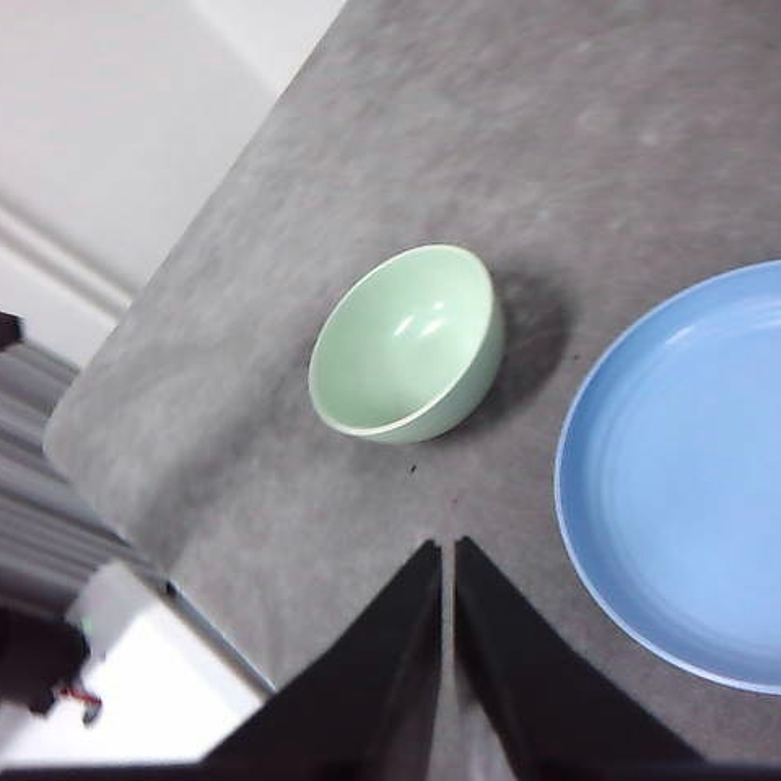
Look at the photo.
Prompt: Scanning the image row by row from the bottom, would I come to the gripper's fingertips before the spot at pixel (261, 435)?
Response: yes

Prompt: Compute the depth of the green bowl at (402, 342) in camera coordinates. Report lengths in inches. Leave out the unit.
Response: 19.9

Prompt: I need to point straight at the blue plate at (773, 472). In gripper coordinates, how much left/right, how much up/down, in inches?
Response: right 5.9, down 3.3

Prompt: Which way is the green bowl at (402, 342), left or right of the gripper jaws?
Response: left

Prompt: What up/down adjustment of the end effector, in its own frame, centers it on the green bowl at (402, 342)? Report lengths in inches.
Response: down 3.2

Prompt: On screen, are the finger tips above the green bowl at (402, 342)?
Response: no

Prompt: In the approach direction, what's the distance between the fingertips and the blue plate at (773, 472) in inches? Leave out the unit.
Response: 7.6

